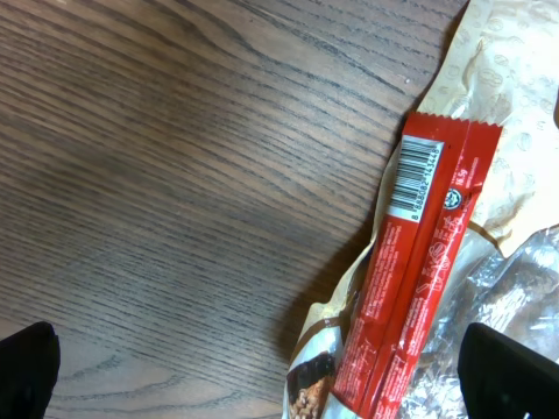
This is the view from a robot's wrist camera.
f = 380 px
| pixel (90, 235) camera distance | 15.7 cm. |
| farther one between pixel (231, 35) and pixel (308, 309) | Pixel (308, 309). |
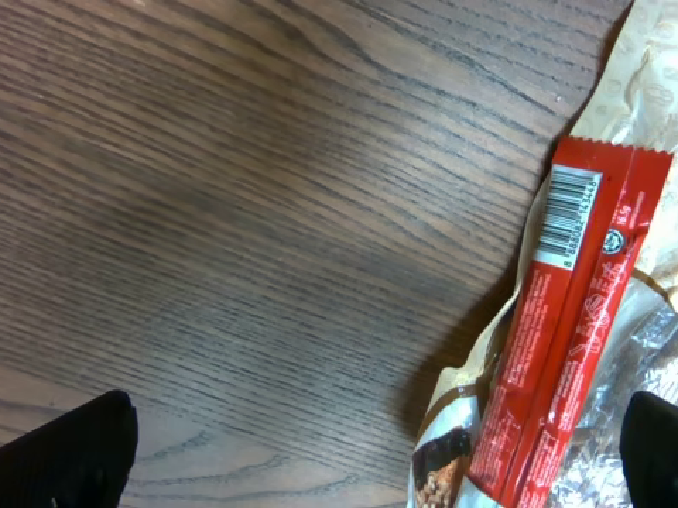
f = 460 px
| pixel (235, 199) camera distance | 15.9 cm. |
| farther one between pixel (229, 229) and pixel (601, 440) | Pixel (229, 229). |
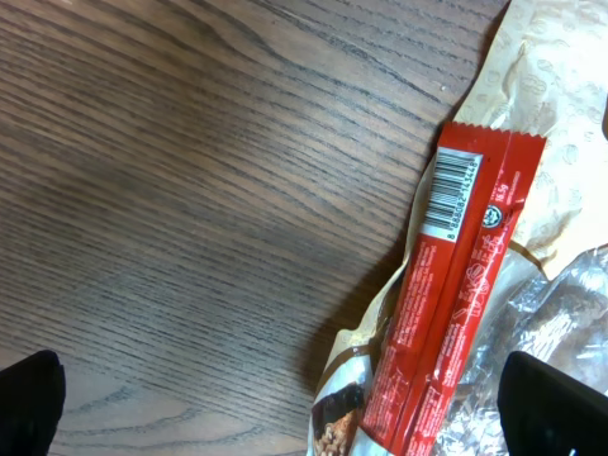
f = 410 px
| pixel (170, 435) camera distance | 18.2 cm. |
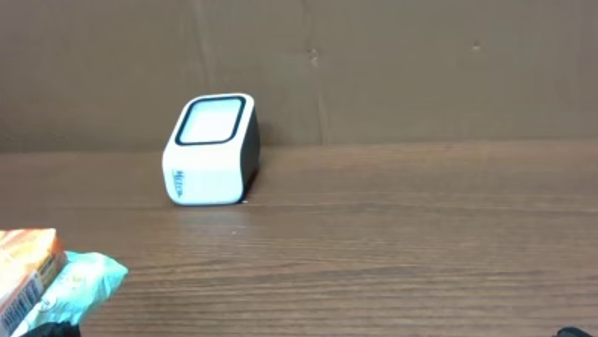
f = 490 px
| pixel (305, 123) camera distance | 65.3 cm. |
